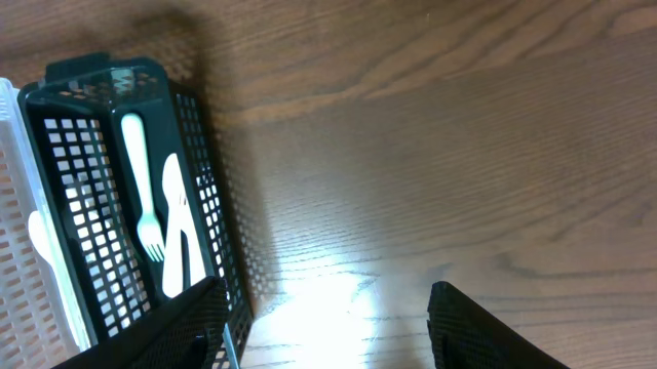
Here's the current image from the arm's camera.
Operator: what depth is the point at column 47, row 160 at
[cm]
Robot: 27.2 centimetres
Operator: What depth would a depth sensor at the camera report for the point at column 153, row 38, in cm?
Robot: 33.1 centimetres
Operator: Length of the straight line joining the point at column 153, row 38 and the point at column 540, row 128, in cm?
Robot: 38.7 centimetres
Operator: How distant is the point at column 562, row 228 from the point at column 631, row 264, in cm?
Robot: 7.7 centimetres
